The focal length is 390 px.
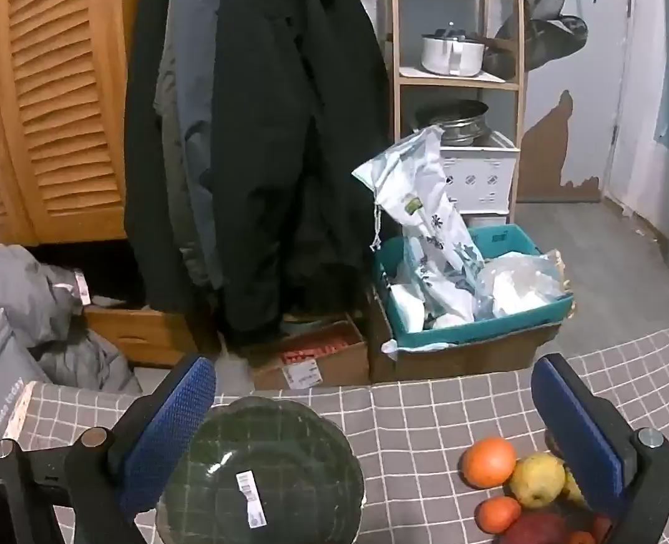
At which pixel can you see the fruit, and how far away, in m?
[535,478], 0.322 m

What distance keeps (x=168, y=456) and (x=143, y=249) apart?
66.8 cm

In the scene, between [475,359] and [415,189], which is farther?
[475,359]

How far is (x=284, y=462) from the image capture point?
423 mm

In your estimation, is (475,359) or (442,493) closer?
(442,493)

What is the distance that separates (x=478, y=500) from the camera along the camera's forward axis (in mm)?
360

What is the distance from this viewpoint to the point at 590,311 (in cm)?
108.1

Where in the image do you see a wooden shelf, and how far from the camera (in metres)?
(454, 9), 0.849 metres

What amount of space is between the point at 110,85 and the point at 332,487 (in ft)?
2.374

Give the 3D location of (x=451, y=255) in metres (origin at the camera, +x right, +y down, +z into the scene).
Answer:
(0.206, -0.028, 0.653)

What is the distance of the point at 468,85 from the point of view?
719mm

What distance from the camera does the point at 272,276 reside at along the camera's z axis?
2.214 ft

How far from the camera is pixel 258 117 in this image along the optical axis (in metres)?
0.532

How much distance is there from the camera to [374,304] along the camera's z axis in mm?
753

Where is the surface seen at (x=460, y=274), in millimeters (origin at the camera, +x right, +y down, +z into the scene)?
(226, 6, 666)

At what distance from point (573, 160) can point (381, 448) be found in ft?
5.888

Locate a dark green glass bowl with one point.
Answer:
(262, 496)

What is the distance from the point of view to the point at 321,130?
60.1cm

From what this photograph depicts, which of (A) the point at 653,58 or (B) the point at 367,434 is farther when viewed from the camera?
(A) the point at 653,58

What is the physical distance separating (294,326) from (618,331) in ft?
3.343
